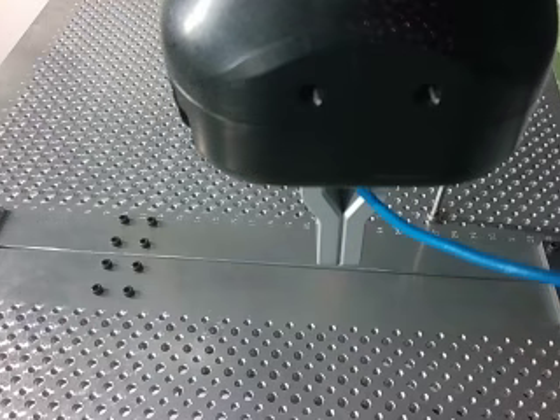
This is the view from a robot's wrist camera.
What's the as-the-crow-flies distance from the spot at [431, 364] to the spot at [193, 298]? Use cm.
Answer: 23.0 cm
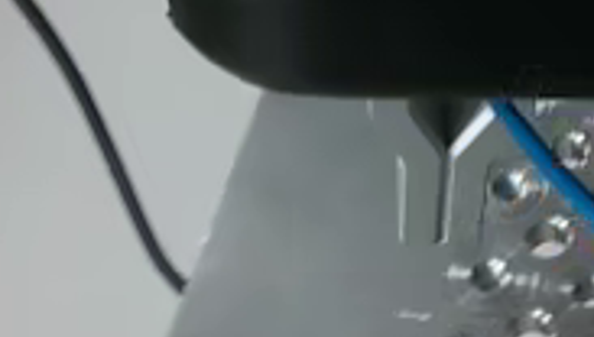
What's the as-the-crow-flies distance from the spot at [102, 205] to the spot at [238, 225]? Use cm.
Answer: 6.1 cm
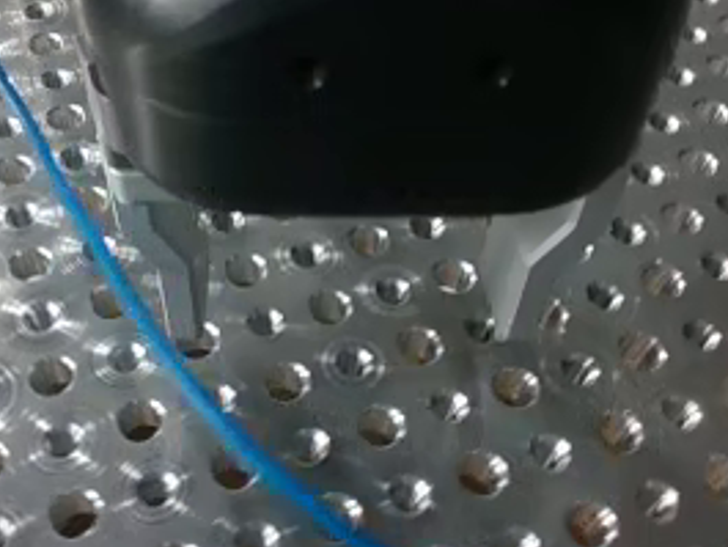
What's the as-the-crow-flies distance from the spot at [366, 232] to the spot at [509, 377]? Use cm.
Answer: 4.5 cm
